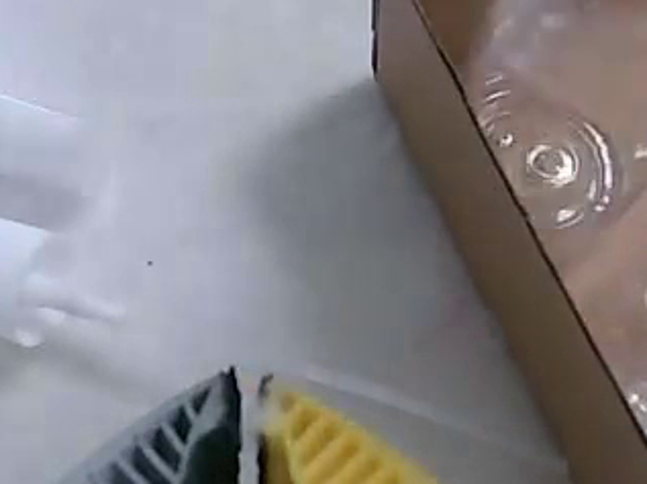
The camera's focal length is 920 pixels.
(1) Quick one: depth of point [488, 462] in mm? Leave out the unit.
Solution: 196
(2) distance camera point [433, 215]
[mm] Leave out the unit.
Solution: 216
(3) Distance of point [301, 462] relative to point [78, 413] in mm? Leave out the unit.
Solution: 94
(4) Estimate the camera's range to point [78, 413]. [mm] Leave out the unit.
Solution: 203
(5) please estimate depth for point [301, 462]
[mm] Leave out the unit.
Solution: 124
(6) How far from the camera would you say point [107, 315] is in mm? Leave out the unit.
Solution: 211
